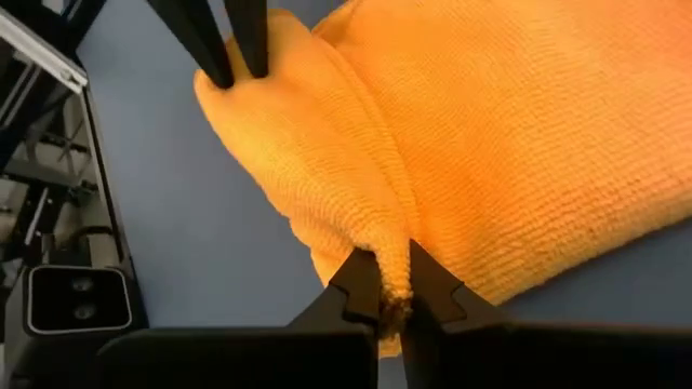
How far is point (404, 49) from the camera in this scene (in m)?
0.14

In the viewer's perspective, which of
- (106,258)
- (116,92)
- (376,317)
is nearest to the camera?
(376,317)

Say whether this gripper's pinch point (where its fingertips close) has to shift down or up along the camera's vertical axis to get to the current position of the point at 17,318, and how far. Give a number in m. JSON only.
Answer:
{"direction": "down", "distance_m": 0.037}

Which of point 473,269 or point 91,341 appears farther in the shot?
point 91,341

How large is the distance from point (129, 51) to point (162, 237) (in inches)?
10.63

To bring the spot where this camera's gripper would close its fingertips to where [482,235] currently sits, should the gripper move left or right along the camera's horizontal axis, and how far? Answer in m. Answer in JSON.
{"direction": "right", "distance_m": 0.029}

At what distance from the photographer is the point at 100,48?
437mm

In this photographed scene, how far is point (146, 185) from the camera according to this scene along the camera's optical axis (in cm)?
24.6

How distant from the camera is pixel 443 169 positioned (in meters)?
0.12

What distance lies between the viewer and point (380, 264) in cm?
8.5

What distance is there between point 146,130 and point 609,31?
29.5 centimetres

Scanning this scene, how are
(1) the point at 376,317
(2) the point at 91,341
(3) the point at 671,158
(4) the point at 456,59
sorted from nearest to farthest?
(1) the point at 376,317 → (3) the point at 671,158 → (4) the point at 456,59 → (2) the point at 91,341

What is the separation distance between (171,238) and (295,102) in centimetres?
12.6

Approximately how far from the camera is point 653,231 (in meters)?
0.09

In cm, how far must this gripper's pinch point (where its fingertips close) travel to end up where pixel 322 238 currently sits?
2.0

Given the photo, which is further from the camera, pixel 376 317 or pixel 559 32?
pixel 559 32

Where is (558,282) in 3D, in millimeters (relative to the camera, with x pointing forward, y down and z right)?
(96, 24, 58)

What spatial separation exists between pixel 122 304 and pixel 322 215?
14.9cm

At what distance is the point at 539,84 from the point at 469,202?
0.04 m

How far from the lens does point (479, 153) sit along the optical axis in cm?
11.3

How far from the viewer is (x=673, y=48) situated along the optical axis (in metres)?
0.10

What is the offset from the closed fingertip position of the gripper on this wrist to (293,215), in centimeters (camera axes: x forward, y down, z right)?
(1.0, -1.2, -2.9)

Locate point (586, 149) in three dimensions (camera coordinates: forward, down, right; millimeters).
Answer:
(96, -13, 66)

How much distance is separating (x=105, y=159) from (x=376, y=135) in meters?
0.28

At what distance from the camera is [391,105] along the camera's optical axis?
0.450ft

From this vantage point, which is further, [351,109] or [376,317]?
[351,109]

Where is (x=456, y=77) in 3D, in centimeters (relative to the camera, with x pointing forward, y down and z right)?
(12.7, -4.3, 3.9)
